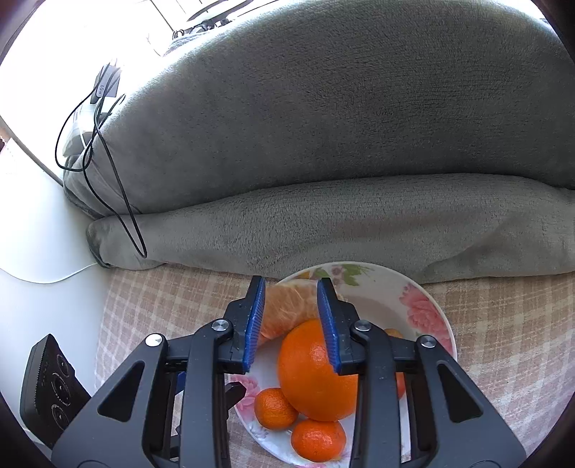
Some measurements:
Which one is more in the foreground, the spot at (199, 138) or the spot at (104, 214)? Tell me briefly.
The spot at (199, 138) is the nearer one.
Which is farther away in this picture, the spot at (226, 226) or the spot at (330, 228)? Tell me briefly.
The spot at (226, 226) is further away.
How far from the camera would you say the spot at (367, 242) is (millimetres)? Tell me briefly.
Around 163 mm.
